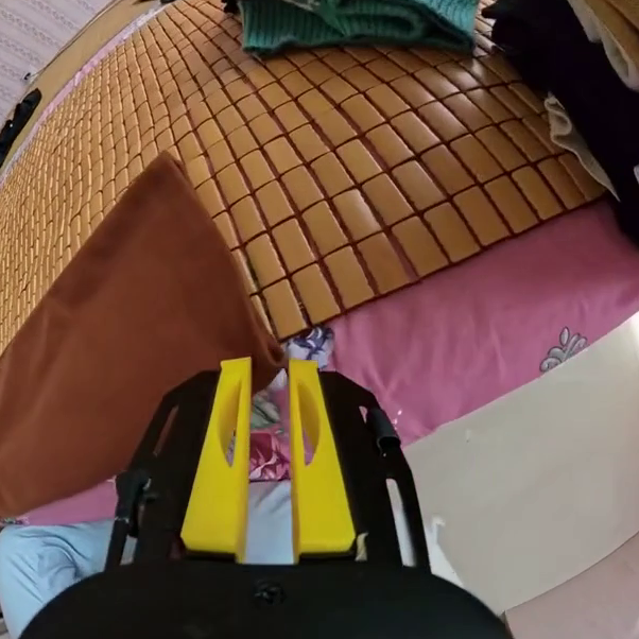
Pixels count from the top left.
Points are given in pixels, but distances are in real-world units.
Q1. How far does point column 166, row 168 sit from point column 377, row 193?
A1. Around 18.5 cm.

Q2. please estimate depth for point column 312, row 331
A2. I'd say 18.2 cm.

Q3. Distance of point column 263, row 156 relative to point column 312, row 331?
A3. Straight line: 14.0 cm.

